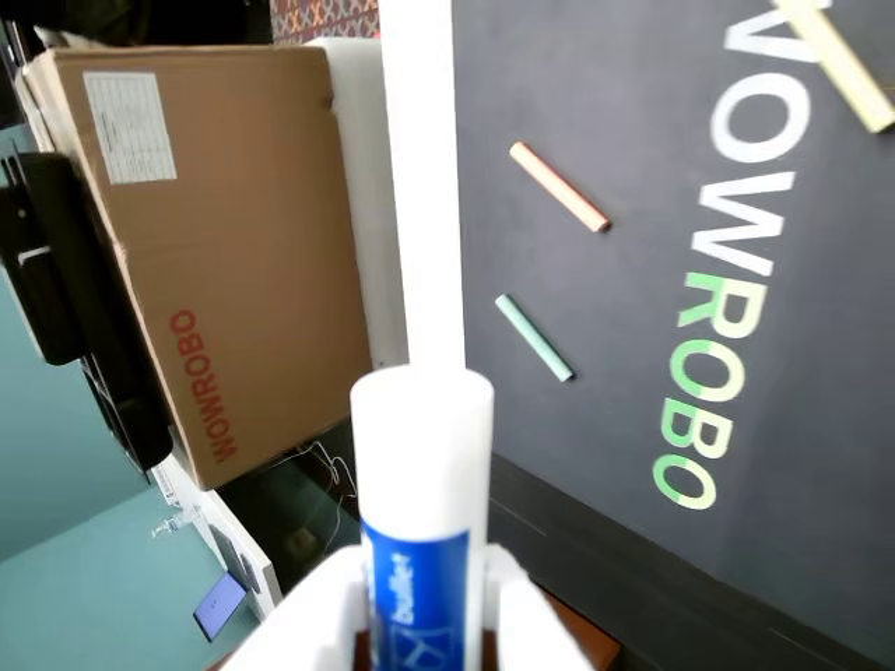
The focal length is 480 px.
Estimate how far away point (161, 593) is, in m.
2.065
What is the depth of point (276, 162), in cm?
44.9
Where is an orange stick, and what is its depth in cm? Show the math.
Location: (557, 188)
Endpoints: (512, 146), (605, 229)
Span in the image = √((605 − 512)² + (229 − 146)²) = 125 px
Actual span ≈ 8.2 cm
Distance = focal length × actual span ÷ span in the image = 480 × 8.2 ÷ 125 = 31.5 cm
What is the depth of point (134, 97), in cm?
36.0
